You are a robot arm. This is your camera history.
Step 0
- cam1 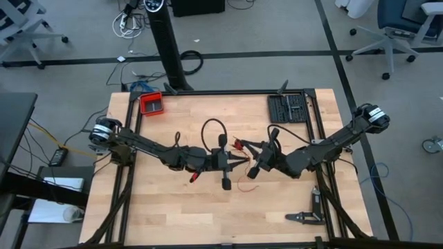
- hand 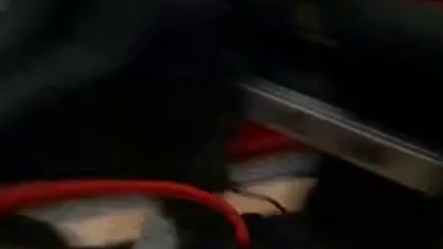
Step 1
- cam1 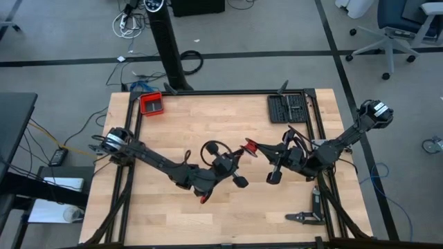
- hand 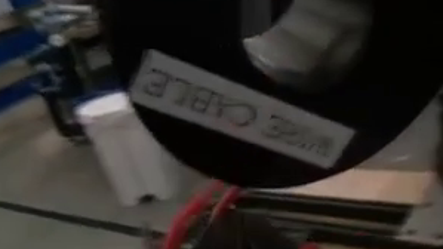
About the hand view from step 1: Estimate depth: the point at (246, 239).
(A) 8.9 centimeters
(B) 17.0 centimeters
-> (A) 8.9 centimeters
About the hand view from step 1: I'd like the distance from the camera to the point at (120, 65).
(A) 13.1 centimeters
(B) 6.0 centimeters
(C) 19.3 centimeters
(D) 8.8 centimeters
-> (D) 8.8 centimeters
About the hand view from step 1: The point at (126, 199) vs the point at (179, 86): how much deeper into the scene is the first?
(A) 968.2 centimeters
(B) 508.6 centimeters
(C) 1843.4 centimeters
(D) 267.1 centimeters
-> (D) 267.1 centimeters
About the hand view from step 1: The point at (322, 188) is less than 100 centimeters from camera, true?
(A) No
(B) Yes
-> (B) Yes
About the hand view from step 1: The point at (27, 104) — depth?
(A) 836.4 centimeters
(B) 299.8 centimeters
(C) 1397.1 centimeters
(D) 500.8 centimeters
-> (D) 500.8 centimeters
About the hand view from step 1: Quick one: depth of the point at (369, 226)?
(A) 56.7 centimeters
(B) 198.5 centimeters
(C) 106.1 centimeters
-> (A) 56.7 centimeters
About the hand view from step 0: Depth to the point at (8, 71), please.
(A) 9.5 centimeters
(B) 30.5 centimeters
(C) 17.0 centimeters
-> (A) 9.5 centimeters
